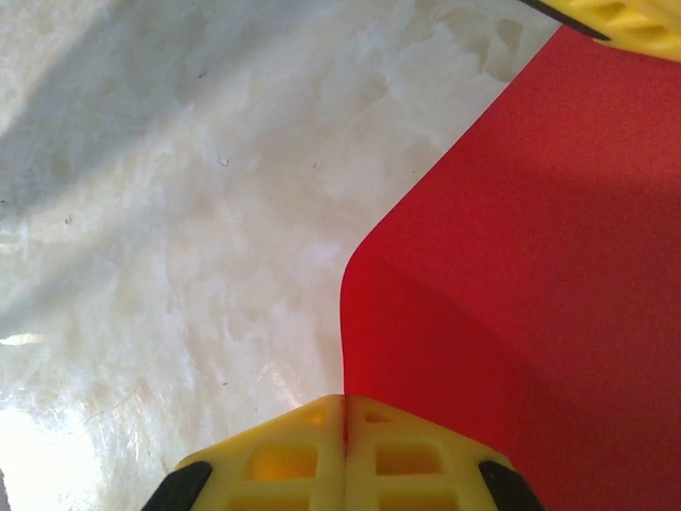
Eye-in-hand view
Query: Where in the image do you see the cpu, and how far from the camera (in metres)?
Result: Not visible
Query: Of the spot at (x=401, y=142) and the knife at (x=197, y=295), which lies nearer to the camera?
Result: Not in view
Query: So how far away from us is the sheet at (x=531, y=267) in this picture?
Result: 0.112 m
